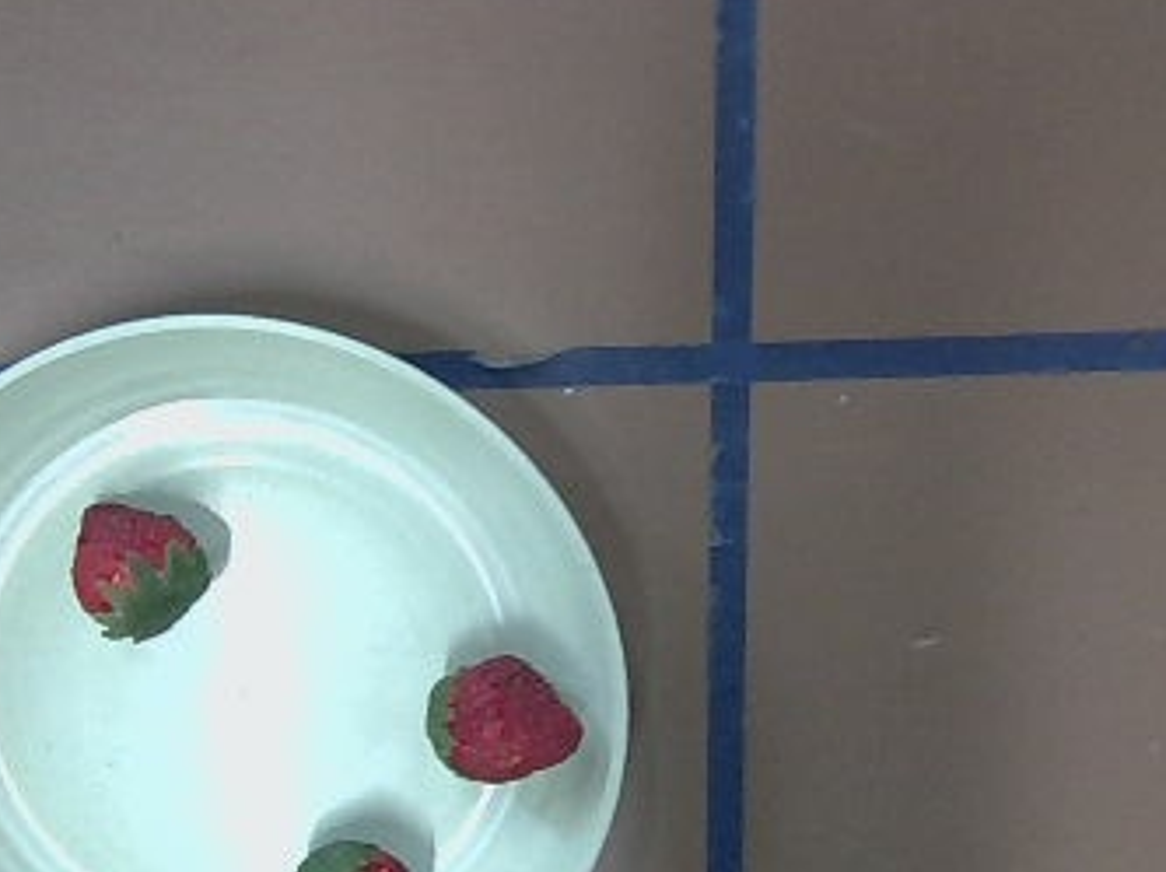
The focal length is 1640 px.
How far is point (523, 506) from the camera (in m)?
0.396
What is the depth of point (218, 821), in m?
0.430
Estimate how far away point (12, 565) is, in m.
0.413
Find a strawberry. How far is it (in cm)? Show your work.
Position in the image: (141, 565)
Opposite edges: (75, 560), (201, 591)
Size in the image = √((201 − 75)² + (591 − 560)²) = 130 px
Real size ≈ 3.1 cm
Distance = focal length × real size ÷ size in the image = 1640 × 3.1 ÷ 130 = 39.1 cm
